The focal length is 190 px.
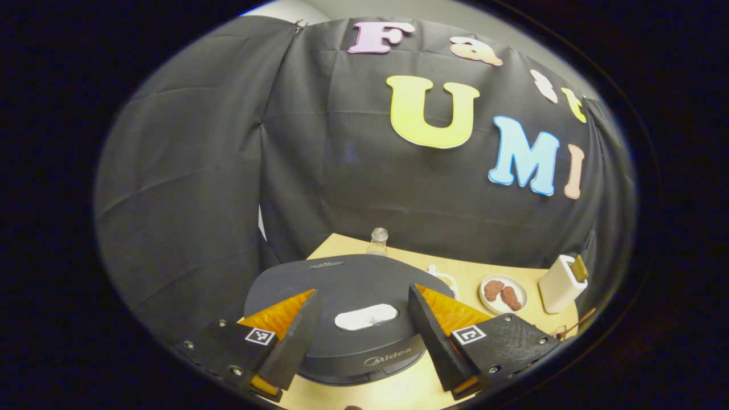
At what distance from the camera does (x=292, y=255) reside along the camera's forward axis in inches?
34.51

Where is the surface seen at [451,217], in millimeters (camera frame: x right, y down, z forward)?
(349, 40, 682)

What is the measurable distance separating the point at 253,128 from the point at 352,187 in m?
0.525

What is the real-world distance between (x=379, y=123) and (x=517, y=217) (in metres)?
0.747

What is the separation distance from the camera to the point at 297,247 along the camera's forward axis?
2.796ft

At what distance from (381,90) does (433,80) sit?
0.226 metres

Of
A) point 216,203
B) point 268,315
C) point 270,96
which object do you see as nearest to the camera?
point 268,315

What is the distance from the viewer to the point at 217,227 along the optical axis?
1.727 ft

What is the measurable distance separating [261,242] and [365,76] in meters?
0.967

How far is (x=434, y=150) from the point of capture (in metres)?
0.603

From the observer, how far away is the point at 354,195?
731mm

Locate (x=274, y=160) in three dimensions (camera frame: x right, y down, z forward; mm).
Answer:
(-399, -238, 703)

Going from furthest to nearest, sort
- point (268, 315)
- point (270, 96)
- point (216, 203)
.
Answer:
point (270, 96) > point (216, 203) > point (268, 315)

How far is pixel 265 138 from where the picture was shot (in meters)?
0.657

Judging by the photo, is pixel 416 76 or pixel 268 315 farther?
pixel 416 76

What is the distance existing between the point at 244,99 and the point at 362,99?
19.77 inches

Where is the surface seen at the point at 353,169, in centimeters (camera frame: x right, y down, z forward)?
(-4.8, -17.4, 69.2)

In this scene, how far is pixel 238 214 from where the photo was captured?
609 millimetres

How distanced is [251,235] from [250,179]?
27.3cm

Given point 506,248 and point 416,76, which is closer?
point 416,76

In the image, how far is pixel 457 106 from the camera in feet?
1.723

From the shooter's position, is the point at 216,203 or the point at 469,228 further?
the point at 469,228

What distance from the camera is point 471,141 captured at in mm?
559
